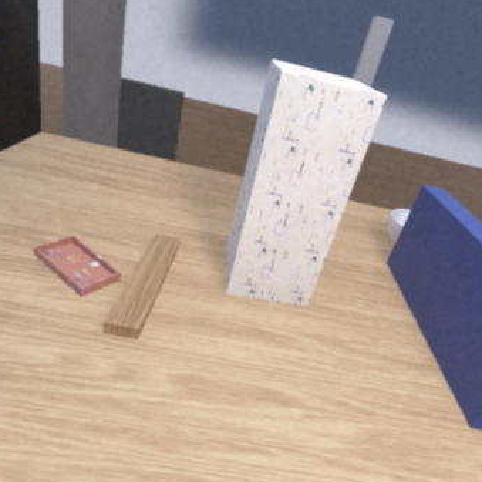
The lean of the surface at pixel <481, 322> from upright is 0°.
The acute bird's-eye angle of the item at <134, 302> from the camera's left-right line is 85°.
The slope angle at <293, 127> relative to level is 90°.
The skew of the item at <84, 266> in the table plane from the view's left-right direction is 38°.
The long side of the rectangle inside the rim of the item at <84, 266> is 0.08 meters.
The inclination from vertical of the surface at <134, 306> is 90°.
